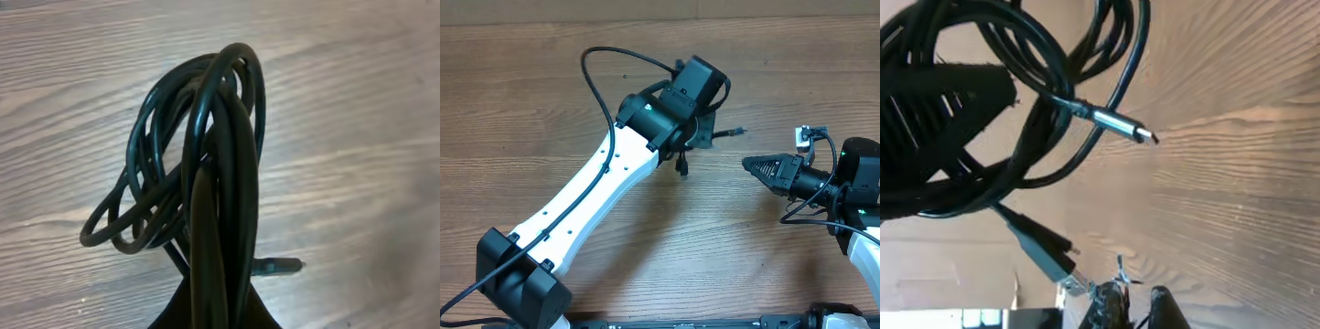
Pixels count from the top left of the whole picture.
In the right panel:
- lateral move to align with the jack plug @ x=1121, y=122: 1.1 centimeters to the left
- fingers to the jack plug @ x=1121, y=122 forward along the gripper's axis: 9.8 centimeters
